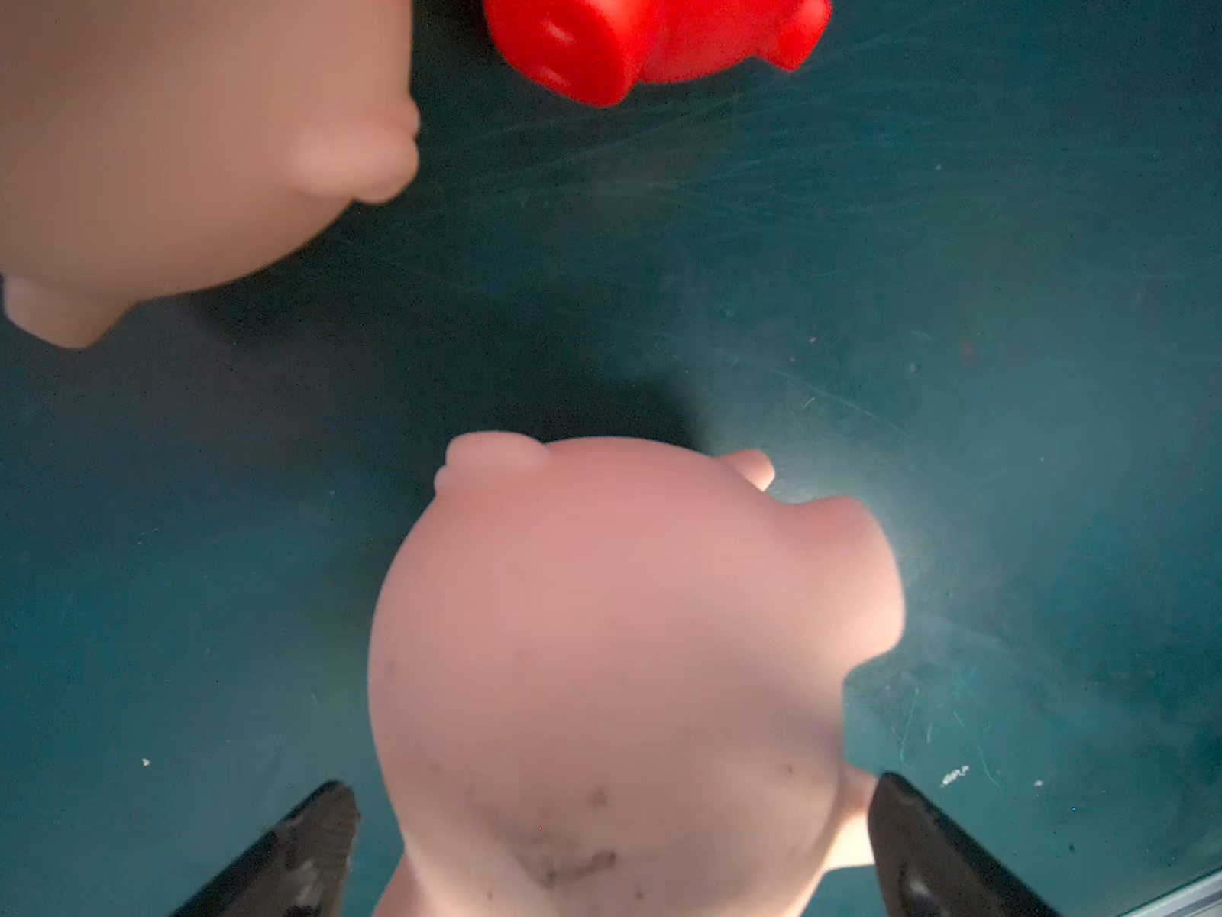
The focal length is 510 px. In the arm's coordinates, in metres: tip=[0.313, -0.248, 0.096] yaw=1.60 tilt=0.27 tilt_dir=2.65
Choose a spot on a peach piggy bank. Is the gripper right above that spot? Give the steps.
Peach piggy bank: at (624, 625)
Spot straight below the gripper: (610, 766)
Error right in the image ≈ 0.002 m
Error up in the image ≈ 0.030 m
Image right, in the arm's axes = (cos(yaw), sin(yaw)) = (cos(1.60), sin(1.60)) = (-0.029, 1.000)
Image up, in the arm's axes = (-sin(yaw), cos(yaw)) = (-1.000, -0.029)
Move = error right × image right + error up × image up = 0.002 × (-0.029, 1.000) + 0.030 × (-1.000, -0.029) = (-0.030, 0.001) m
Target = tip + move = (0.313, -0.248) + (-0.030, 0.001) = (0.283, -0.247) m
Length of the move = √((-0.030)² + 0.001²) = 0.030 m
Lined up (within 0.02 m)? 0.030 ≥ 0.02, so no
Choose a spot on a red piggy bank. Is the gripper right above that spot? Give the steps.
Red piggy bank: at (583, 46)
Spot straight below the gripper: (610, 766)
Error right in the image ≈ 0.000 m
Error up in the image ≈ 0.121 m
Image right, in the arm's axes = (cos(yaw), sin(yaw)) = (cos(1.60), sin(1.60)) = (-0.029, 1.000)
Image up, in the arm's axes = (-sin(yaw), cos(yaw)) = (-1.000, -0.029)
Move = error right × image right + error up × image up = 0.000 × (-0.029, 1.000) + 0.121 × (-1.000, -0.029) = (-0.121, -0.004) m
Target = tip + move = (0.313, -0.248) + (-0.121, -0.004) = (0.192, -0.252) m
Length of the move = √((-0.121)² + (-0.004)²) = 0.121 m
Lined up (within 0.02 m)? 0.121 ≥ 0.02, so no
